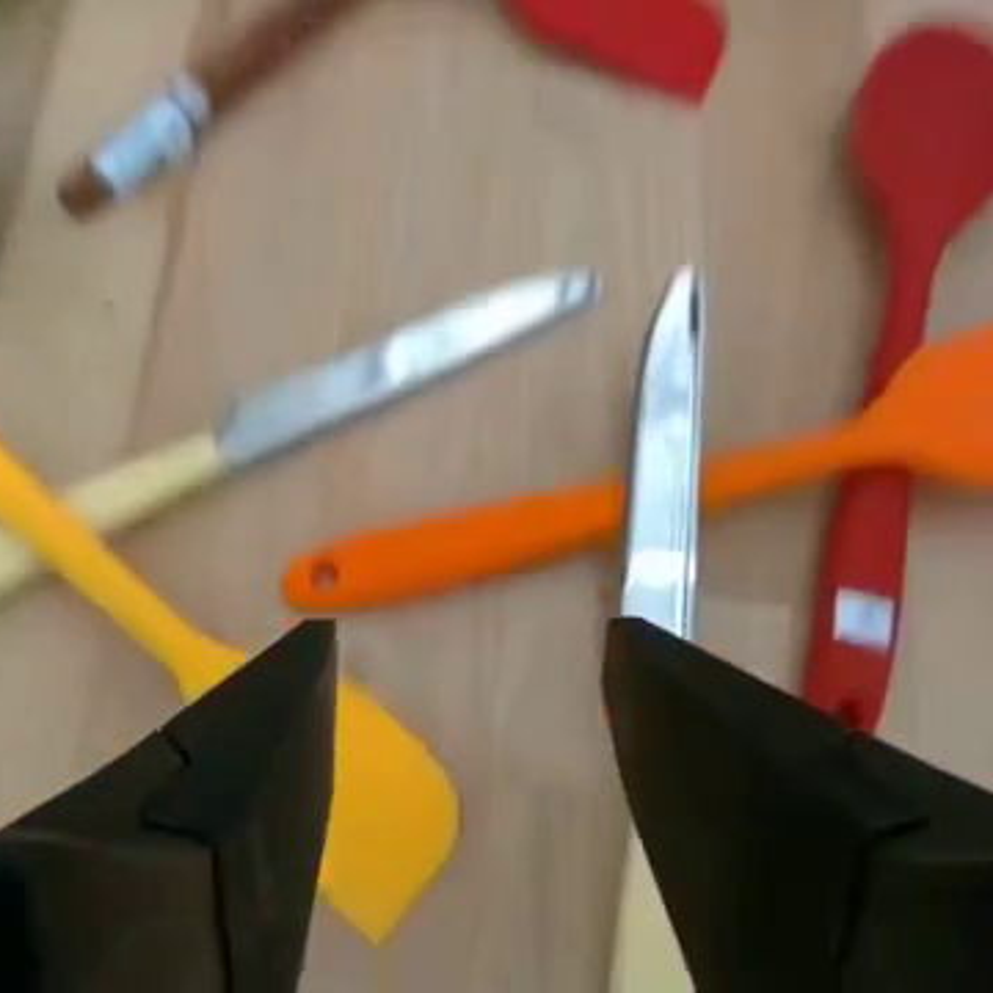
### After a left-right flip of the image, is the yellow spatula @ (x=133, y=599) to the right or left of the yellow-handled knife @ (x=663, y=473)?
Right

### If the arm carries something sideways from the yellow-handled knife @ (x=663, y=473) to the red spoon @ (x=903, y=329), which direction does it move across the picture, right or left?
Right

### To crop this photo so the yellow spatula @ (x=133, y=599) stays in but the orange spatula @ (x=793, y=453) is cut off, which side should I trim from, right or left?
Right

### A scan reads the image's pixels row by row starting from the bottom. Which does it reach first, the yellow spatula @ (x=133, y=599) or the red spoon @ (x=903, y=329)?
The yellow spatula

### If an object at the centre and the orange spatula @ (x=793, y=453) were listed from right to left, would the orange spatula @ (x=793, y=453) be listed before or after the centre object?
Before

